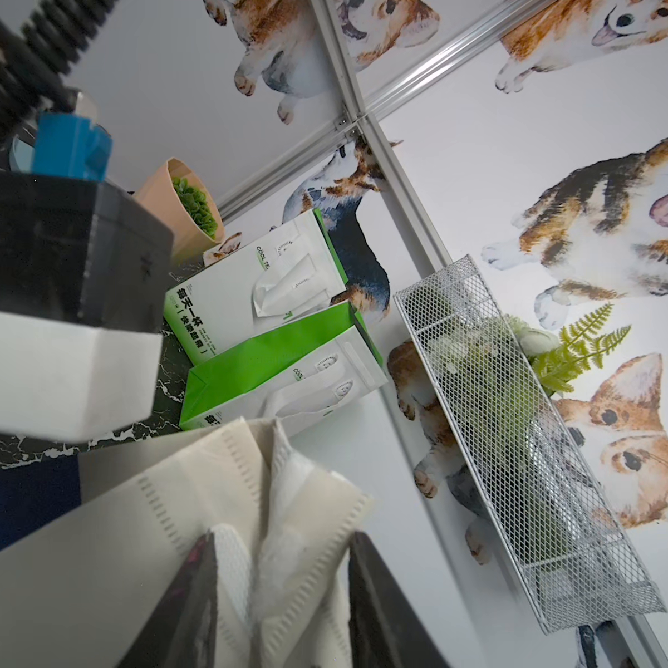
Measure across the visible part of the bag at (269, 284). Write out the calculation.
Physical size ≈ 26.1 cm
Edges: (176, 335), (333, 250)
Size in pixels = √((333 - 176)² + (335 - 250)²) = 179 px
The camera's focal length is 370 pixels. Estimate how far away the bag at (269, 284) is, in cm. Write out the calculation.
Distance from the camera = focal length × physical size / size in pixels = 370 × 26.1 / 179 = 53.9 cm
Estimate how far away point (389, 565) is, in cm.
55.2
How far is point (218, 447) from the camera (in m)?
0.099
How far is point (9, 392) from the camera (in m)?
0.063
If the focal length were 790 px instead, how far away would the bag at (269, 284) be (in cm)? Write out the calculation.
Distance from the camera = focal length × physical size / size in pixels = 790 × 26.1 / 179 = 115.2 cm
